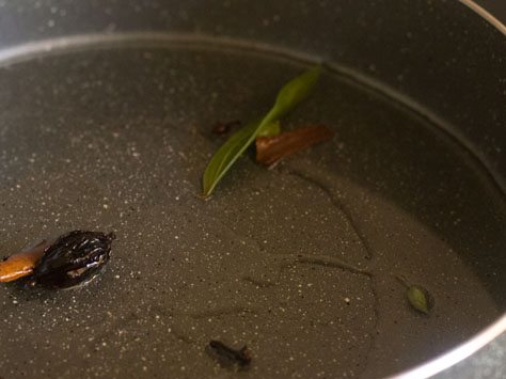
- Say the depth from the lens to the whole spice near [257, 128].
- ~579 mm
